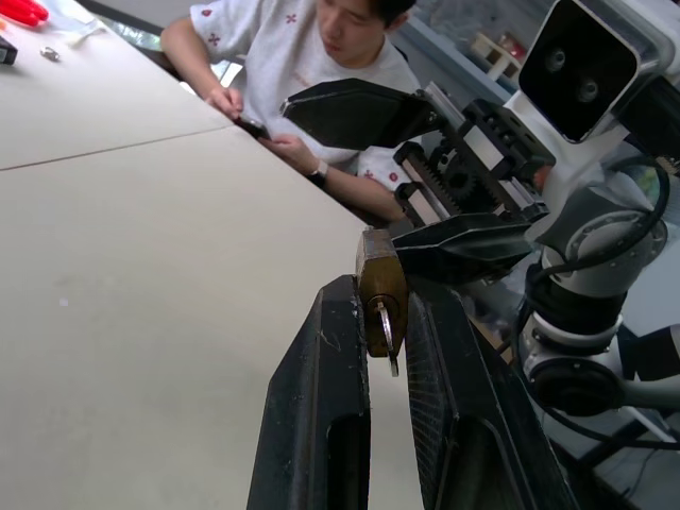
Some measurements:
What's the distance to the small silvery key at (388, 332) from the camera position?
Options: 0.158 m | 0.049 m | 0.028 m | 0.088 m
0.088 m
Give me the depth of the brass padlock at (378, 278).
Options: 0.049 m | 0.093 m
0.093 m
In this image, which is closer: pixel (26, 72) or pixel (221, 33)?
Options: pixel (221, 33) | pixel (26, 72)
pixel (26, 72)
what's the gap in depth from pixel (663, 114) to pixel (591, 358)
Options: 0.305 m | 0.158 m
0.158 m
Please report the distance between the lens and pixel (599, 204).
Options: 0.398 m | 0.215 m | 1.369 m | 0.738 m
0.215 m
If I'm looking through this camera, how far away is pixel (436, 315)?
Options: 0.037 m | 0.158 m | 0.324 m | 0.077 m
0.077 m
